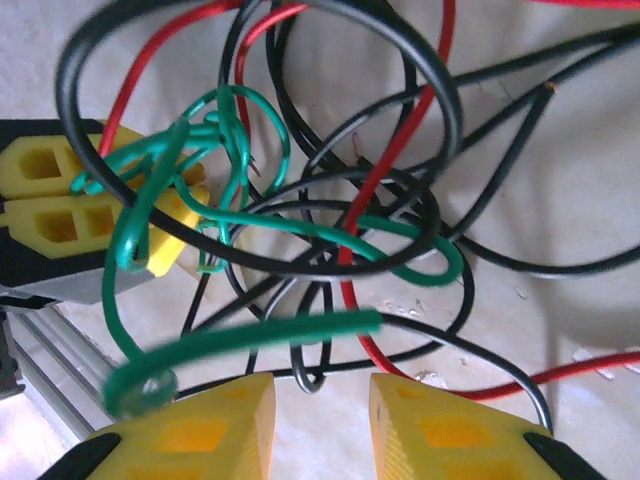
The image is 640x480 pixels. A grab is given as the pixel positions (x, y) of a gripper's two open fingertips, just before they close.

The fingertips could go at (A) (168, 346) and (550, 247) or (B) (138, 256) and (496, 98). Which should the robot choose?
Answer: A

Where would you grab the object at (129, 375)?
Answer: [[271, 230], [329, 386]]

